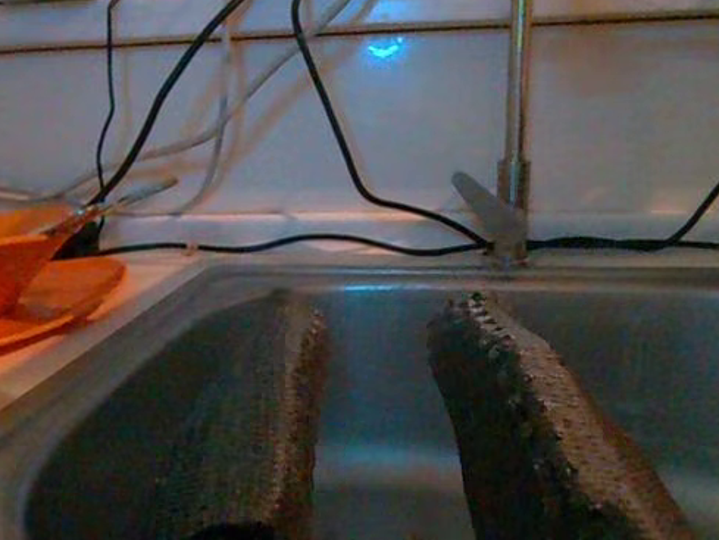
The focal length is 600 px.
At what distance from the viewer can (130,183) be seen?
544 millimetres

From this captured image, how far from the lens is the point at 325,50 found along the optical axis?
50.6 cm

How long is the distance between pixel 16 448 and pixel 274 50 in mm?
387

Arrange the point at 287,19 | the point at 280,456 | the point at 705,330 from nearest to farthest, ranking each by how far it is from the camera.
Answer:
the point at 280,456 → the point at 705,330 → the point at 287,19

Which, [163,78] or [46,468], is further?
[163,78]

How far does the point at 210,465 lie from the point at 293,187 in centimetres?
49.5

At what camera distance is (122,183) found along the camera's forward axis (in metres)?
0.543

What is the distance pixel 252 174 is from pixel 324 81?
0.108m

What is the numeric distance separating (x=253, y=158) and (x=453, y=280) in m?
0.220

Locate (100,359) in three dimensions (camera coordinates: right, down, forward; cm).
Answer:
(-14.7, 5.1, 32.9)

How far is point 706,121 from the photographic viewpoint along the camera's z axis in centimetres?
48.6

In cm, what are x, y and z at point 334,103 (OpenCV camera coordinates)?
(-2.3, -14.6, 51.6)

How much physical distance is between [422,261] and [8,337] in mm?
317

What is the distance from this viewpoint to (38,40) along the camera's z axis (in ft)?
1.714

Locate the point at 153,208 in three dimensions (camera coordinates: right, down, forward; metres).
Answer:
(-0.200, -0.060, 0.565)

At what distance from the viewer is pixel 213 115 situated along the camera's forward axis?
0.530m

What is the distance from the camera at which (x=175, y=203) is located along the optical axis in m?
0.562

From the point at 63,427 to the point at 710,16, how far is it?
52.7 centimetres

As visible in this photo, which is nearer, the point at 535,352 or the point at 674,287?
the point at 535,352

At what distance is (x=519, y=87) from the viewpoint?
0.450 meters

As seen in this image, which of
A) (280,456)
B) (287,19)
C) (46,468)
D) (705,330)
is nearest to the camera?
(280,456)

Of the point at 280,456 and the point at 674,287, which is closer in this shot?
the point at 280,456

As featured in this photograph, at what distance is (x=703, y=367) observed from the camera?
0.428 meters
